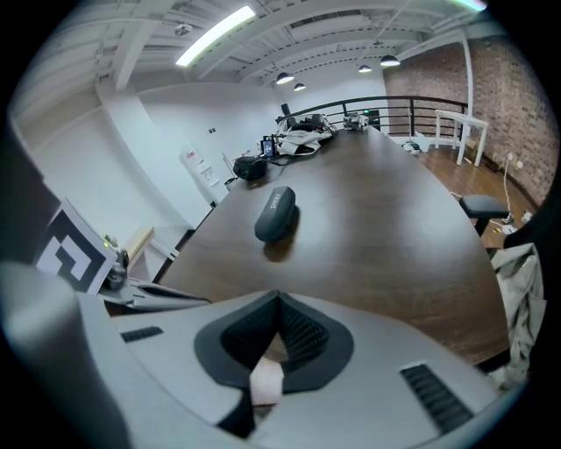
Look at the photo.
Q: Is the case at 276,213 small enough across to fit a 1.8in opening? Answer yes or no.
A: no
